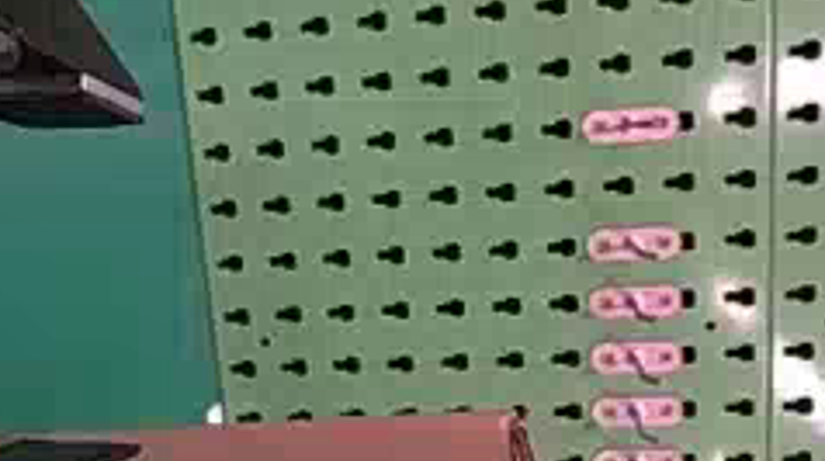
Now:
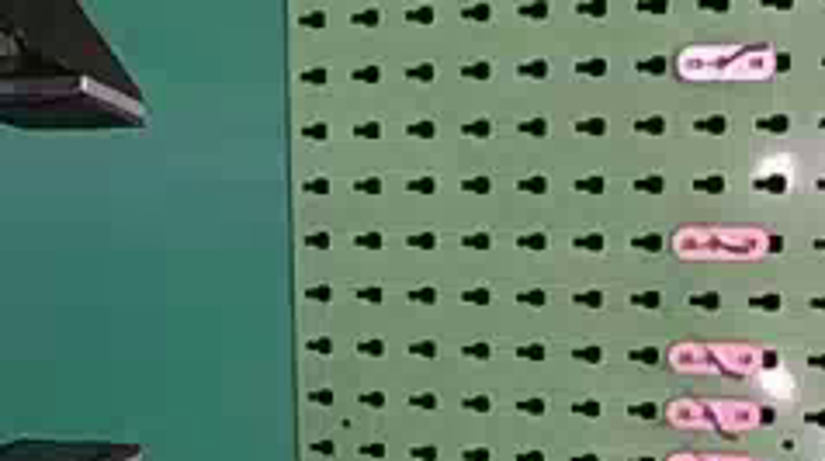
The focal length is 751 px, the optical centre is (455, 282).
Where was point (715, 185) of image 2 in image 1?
[622, 64]
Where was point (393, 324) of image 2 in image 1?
[304, 234]
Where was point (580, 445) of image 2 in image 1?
[504, 345]
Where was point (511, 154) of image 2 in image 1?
[411, 46]
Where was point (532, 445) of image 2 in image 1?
[456, 348]
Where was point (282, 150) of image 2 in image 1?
[174, 61]
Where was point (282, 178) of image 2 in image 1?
[177, 90]
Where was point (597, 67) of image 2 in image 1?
out of view
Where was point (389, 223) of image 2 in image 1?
[292, 129]
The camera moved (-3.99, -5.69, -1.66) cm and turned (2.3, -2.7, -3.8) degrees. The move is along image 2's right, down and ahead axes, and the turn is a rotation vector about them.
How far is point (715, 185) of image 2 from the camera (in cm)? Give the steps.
Same point in image 1: (622, 64)
Lens distortion: small
With the camera's turn undone = (622, 64) rotated by (-2.3, 2.7, 3.8) degrees = (671, 107)
Parallax in y = 107 - 185 = -78 px
Pixels from centre = 107 - 282 = -175 px
Depth = (focal length * move down - pixels from centre * move ahead) / parallax = (751 * (-5.69) - (-175) * (-1.66)) / (-78) = (-4273.19 - 290.5) / (-78) = -4563.69 / (-78) = 58.5 cm
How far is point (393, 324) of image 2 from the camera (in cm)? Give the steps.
Same point in image 1: (304, 234)
Lens distortion: small
With the camera's turn undone = (304, 234) rotated by (-2.3, 2.7, 3.8) degrees = (343, 256)
Parallax in y = 256 - 324 = -68 px
Pixels from centre = 256 - 282 = -26 px
Depth = (focal length * move down - pixels from centre * move ahead) / parallax = (751 * (-5.69) - (-26) * (-1.66)) / (-68) = (-4273.19 - 43.16) / (-68) = -4316.35 / (-68) = 63.5 cm
